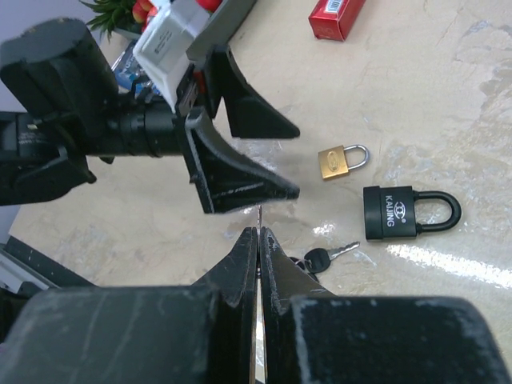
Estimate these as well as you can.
the small brass padlock at column 334, row 167 width, estimated (mm) = 34
the black padlock at column 390, row 216 ↔ the small brass padlock at column 334, row 167 distance (mm) = 91
the black padlock at column 390, row 216 width across (mm) = 49
dist the key at column 318, row 258 to the red box at column 333, row 18 (mm) = 306
